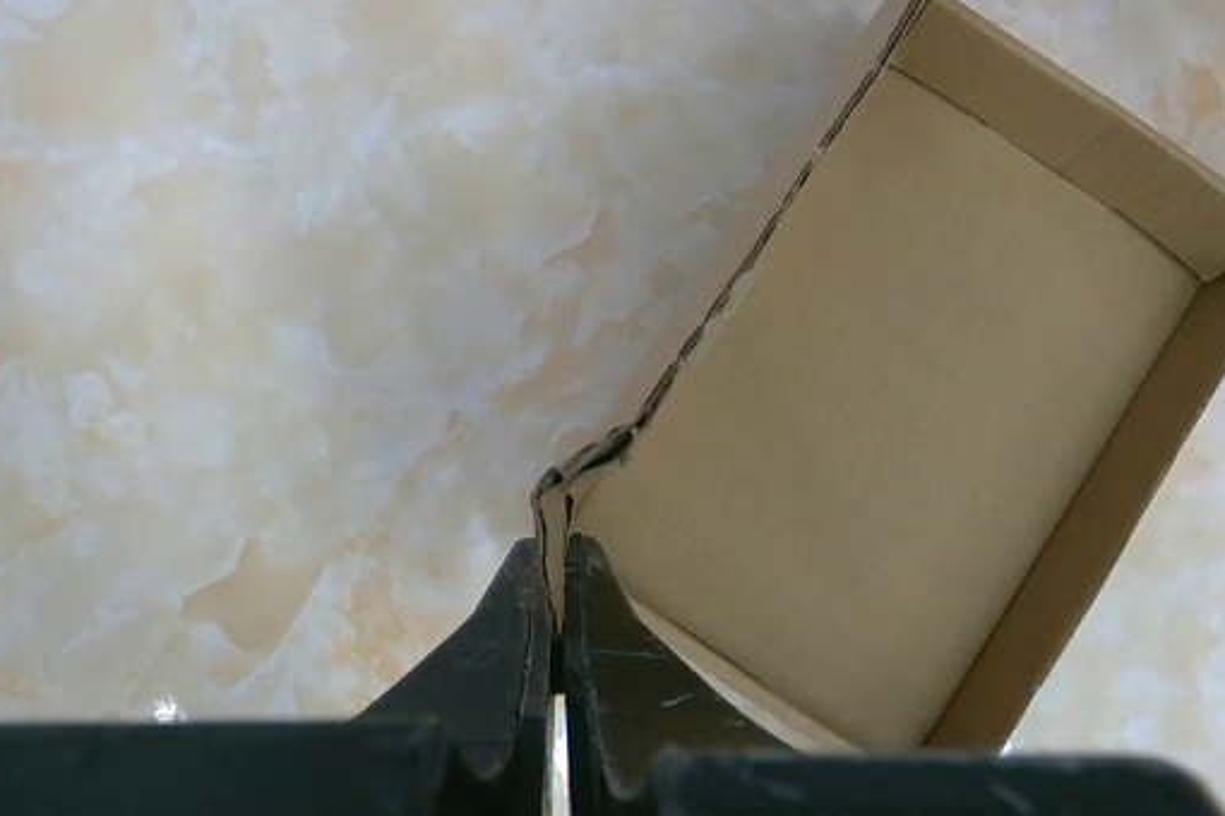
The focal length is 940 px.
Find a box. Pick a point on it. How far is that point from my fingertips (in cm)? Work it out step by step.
Where the fingertips would meet: at (561, 564), depth ≈ 14.9 cm
Box: at (882, 478), depth ≈ 29.2 cm
Forward = object depth − fingertip depth = 29.2 − 14.9 = 14.3 cm
Right of the fingertips ≈ 10.1 cm
Down from the fingertips ≈ -0.8 cm
Total distance = √(forward² + right² + down²) = √(14.3² + 10.1² + (-0.8)²) = 17.5 cm
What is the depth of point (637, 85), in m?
0.302
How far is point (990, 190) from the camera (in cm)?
30.4
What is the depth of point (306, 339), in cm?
28.8
